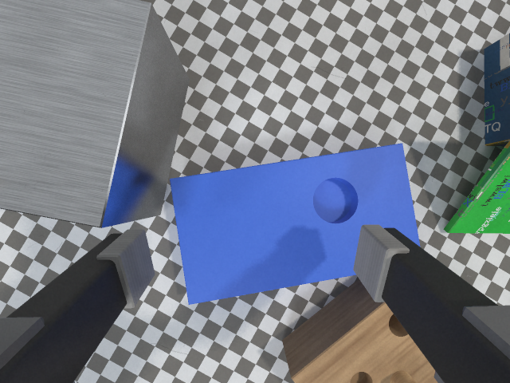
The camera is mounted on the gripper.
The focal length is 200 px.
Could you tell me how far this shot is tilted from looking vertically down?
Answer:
2°
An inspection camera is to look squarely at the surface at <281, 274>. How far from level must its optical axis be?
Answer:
90°
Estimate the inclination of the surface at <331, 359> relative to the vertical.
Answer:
90°
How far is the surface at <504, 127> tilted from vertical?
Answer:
0°
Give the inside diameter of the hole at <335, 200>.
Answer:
2.6 cm
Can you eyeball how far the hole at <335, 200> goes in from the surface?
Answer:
0.7 cm
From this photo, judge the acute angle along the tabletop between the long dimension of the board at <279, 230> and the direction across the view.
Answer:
9°
